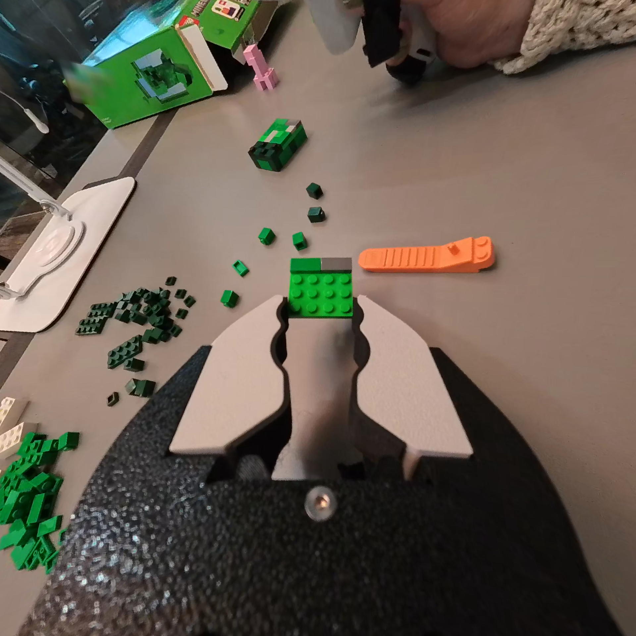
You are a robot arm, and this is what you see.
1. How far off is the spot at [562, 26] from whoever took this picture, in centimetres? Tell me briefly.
About 16.8 cm.
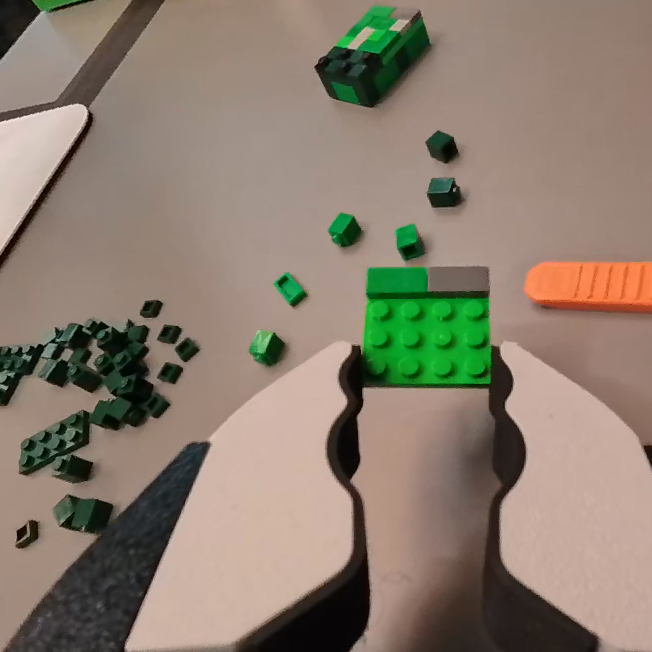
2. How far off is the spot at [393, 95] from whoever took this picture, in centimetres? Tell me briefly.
About 27.2 cm.
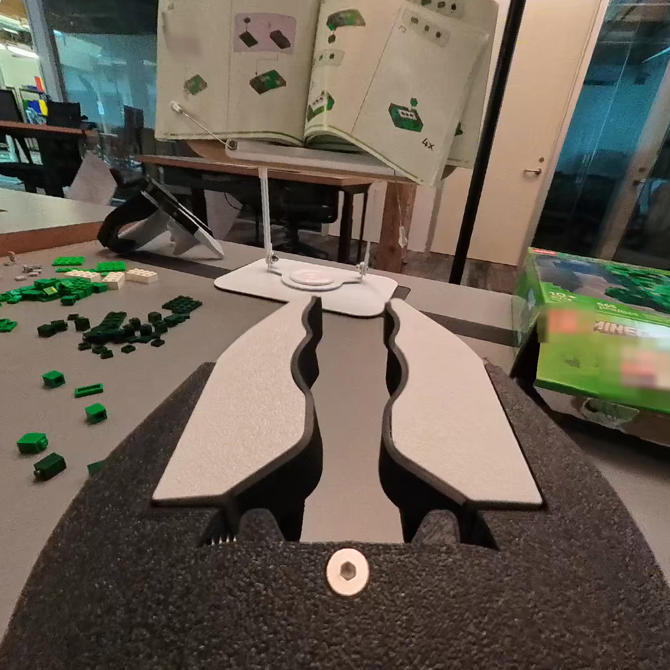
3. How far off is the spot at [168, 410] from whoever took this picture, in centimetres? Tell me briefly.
About 8.1 cm.
